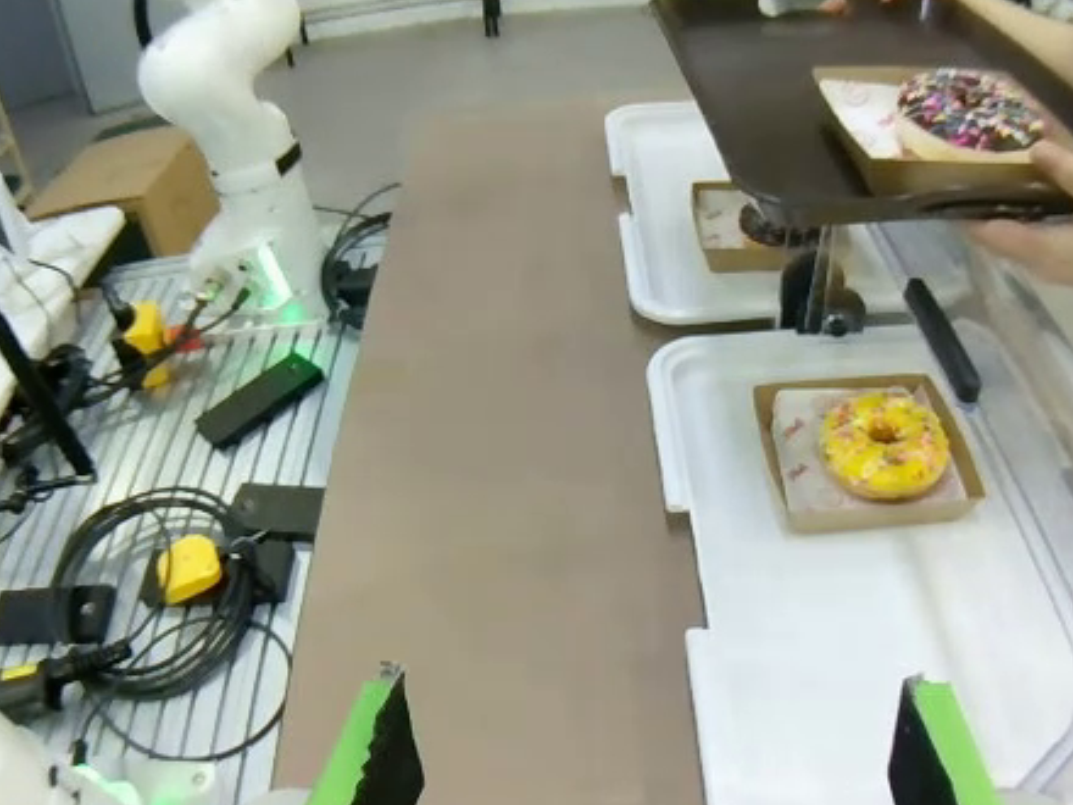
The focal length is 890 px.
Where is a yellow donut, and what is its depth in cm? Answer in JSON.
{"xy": [884, 440], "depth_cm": 61.6}
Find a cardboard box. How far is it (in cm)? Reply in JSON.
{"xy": [147, 171], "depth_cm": 243.4}
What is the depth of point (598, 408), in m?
0.703
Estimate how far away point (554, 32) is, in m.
3.812
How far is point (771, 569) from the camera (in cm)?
57.1
